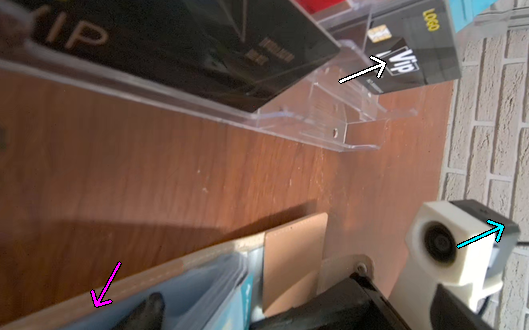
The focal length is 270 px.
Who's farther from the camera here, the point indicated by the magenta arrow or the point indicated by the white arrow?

The point indicated by the white arrow.

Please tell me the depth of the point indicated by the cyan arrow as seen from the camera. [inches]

4.8 in.

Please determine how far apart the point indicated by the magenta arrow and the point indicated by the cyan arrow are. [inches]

6.9 in.

